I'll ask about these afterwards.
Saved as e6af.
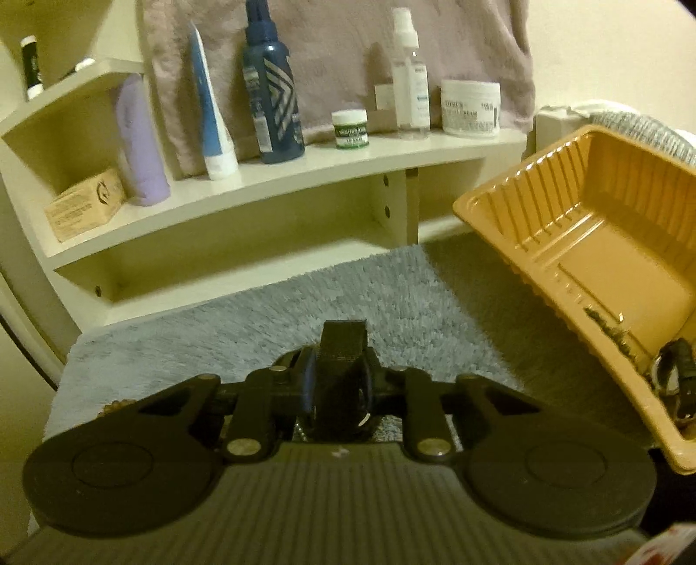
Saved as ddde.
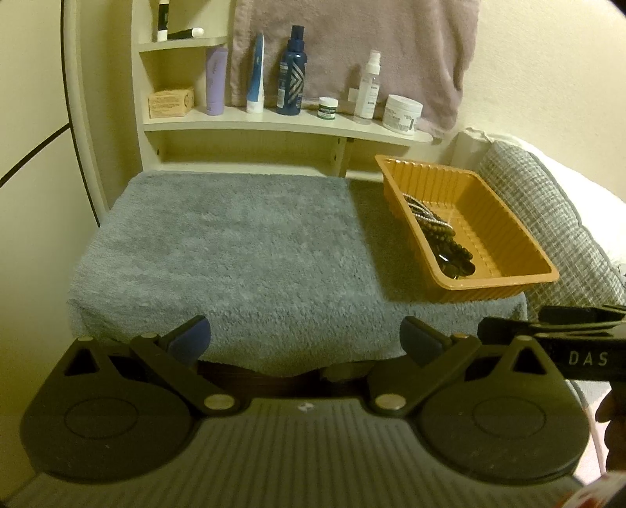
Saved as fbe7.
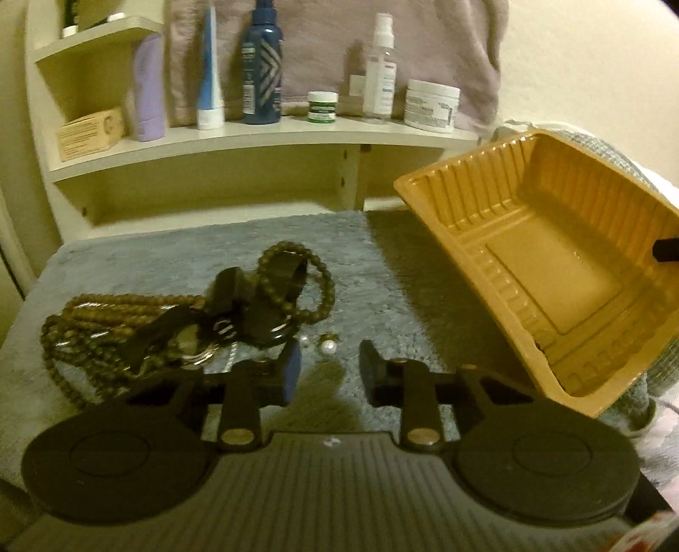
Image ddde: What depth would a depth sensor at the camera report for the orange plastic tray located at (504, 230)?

0.371 m

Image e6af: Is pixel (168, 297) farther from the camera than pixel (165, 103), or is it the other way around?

pixel (168, 297)

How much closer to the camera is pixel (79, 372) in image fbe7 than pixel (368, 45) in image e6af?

0.100 m

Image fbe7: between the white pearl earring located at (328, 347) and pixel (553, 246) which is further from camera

pixel (553, 246)

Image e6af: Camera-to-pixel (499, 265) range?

0.261 m

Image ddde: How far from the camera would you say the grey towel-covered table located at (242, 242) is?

0.341 m

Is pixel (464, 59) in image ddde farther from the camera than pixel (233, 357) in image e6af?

yes

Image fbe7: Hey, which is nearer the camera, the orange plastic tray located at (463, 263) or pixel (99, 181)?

the orange plastic tray located at (463, 263)

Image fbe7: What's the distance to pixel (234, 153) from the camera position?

0.351 m

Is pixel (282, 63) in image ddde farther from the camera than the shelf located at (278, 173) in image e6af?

yes

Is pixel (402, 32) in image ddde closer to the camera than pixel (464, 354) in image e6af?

no

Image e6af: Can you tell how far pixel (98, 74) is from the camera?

0.142 m

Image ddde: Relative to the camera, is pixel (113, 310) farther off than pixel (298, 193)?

no

